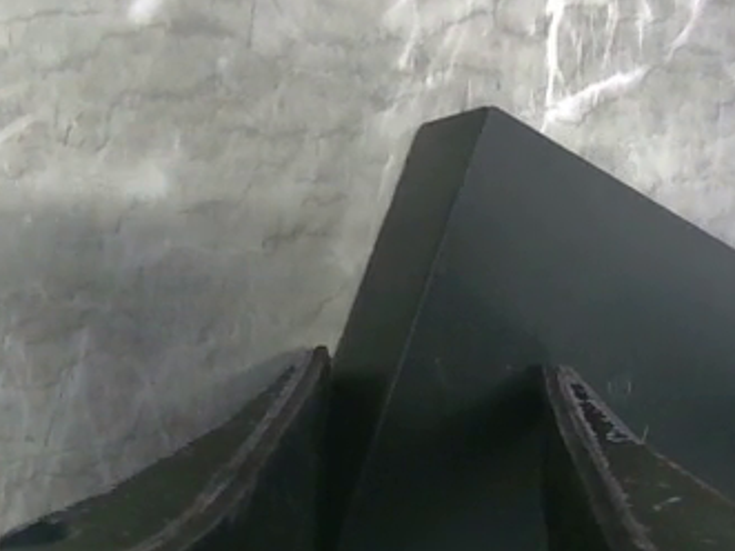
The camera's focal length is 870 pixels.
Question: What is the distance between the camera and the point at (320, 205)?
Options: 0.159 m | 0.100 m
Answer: 0.159 m

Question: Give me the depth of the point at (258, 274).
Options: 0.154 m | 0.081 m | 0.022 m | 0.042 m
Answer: 0.154 m

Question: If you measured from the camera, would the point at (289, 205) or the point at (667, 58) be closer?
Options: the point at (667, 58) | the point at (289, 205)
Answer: the point at (289, 205)

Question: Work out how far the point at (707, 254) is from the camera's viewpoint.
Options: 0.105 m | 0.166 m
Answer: 0.166 m

